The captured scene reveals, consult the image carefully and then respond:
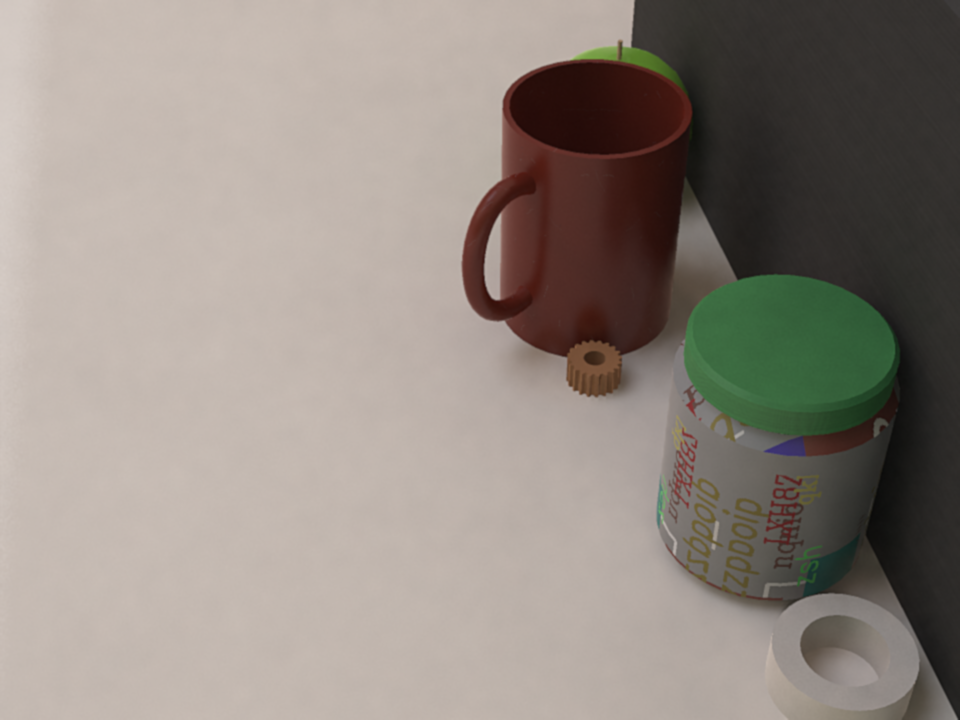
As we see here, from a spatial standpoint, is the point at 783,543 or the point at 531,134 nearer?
the point at 783,543

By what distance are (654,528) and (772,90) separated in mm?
200

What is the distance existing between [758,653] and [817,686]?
3.8 centimetres

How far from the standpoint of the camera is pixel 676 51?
2.564 feet

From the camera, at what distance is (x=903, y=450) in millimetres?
551

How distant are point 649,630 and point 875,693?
8.8cm

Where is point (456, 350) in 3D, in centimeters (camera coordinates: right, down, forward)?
(-1.1, -0.4, 68.4)

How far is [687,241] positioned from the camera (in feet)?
2.454

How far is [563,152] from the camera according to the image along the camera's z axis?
61.1 cm

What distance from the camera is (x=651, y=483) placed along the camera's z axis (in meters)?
0.619

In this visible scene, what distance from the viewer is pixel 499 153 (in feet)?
2.654

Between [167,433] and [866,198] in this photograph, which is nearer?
[866,198]

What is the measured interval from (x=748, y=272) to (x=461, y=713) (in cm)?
27.8

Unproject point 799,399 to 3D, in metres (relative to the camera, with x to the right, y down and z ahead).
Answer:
(0.110, 0.014, 0.506)

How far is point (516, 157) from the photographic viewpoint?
2.066 ft

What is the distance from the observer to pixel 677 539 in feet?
1.879

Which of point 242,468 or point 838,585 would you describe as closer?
point 838,585
